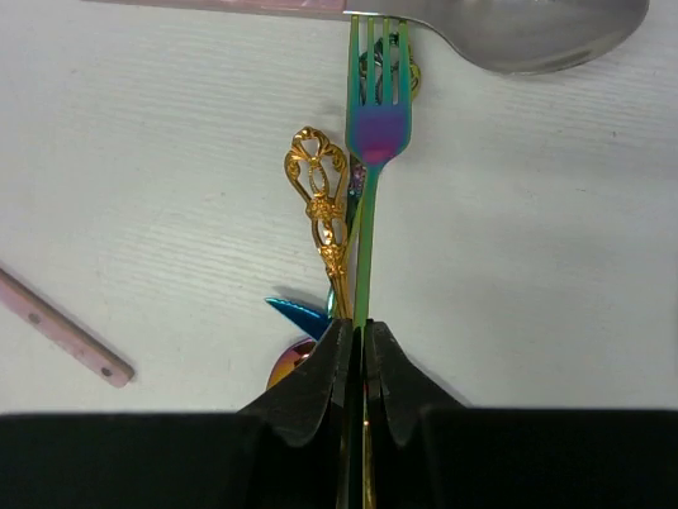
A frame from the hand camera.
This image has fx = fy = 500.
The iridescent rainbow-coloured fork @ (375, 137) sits 0.163 m from the camera.
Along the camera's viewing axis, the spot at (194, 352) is 0.263 m out.
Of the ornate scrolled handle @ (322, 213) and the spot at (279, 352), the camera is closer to the ornate scrolled handle @ (322, 213).
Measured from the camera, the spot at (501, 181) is 0.200 m away.
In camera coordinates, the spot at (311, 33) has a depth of 0.191 m.
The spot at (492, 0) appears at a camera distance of 0.158 m.
